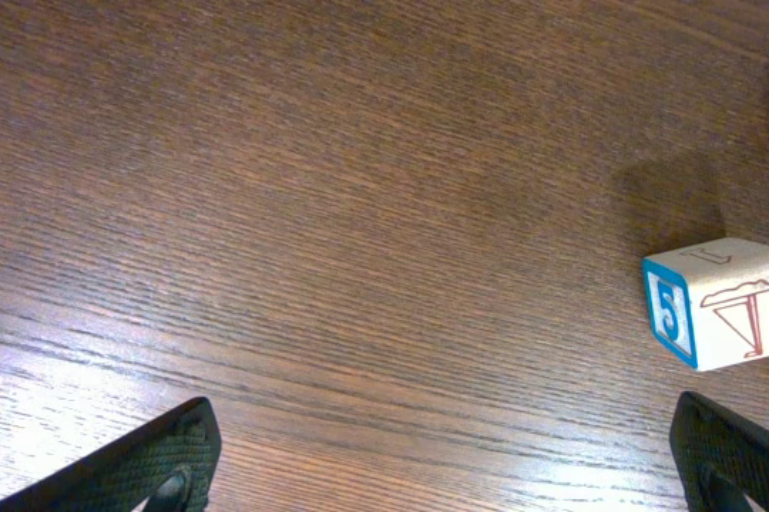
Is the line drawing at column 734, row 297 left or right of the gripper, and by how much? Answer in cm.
right 8.1 cm
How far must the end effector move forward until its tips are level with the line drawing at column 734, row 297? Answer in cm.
4.0 cm
